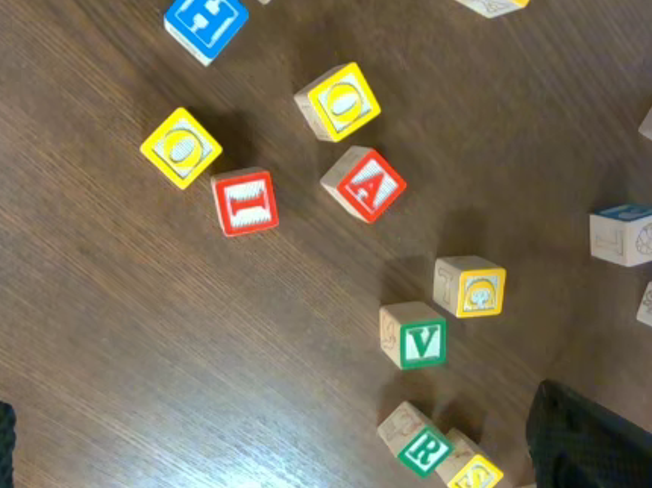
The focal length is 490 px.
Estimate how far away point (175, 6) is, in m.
0.23
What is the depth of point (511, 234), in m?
0.32
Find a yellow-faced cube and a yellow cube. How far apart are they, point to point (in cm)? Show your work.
Yellow-faced cube: pixel (182, 149), depth ~ 24.8 cm
Yellow cube: pixel (469, 276), depth ~ 29.3 cm
Difference in the image plane ~ 17.7 cm
Depth difference = 29.3 - 24.8 = 4.5 cm
Distance = sqrt(difference in the image plane**2 + depth difference**2) = sqrt(17.7**2 + 4.5**2) = 18.3 cm
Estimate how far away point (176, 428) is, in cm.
32.0
